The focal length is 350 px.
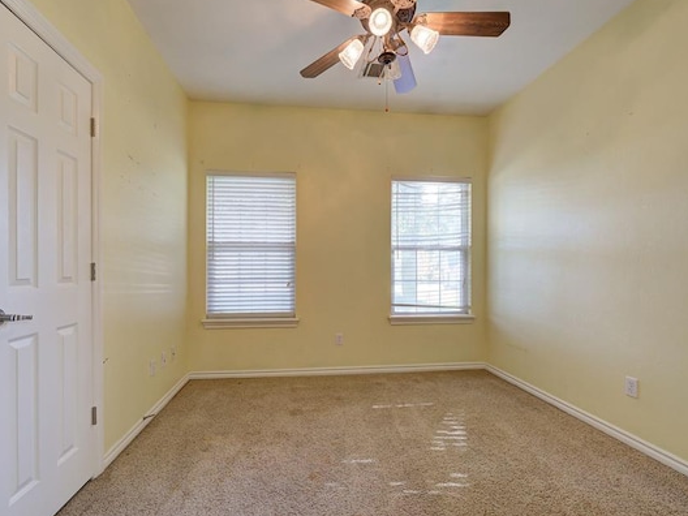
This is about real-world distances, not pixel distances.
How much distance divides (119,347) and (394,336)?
8.14 feet

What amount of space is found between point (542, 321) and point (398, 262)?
4.52 feet

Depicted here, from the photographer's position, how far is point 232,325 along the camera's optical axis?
3.36m

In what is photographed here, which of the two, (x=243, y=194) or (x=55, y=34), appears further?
(x=243, y=194)

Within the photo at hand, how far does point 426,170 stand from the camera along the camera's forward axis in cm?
370

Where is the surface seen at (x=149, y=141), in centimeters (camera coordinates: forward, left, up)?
(240, 139, 83)

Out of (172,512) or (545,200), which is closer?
(172,512)

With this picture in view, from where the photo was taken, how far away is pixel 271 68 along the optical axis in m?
2.79

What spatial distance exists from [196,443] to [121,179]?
1.67m

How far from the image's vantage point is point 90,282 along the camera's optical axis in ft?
5.59

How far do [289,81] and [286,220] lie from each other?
126 cm

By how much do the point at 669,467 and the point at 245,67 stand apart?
3.80 m

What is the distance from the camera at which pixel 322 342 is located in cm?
350

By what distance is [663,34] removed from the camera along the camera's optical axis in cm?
206

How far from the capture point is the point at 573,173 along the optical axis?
2.69 m

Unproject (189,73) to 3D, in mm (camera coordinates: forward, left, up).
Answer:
(2840, 1297, 1539)

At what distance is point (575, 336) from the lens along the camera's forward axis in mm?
2665

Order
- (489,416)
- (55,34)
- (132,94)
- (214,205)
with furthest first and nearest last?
(214,205) > (489,416) > (132,94) > (55,34)

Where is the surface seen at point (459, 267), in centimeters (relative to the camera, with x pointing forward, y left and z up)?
(380, -123, -11)

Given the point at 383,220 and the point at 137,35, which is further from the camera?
the point at 383,220

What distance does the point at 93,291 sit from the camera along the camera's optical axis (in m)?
1.72

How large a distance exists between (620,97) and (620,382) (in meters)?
1.83

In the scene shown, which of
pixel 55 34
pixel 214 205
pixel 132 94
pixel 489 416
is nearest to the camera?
pixel 55 34
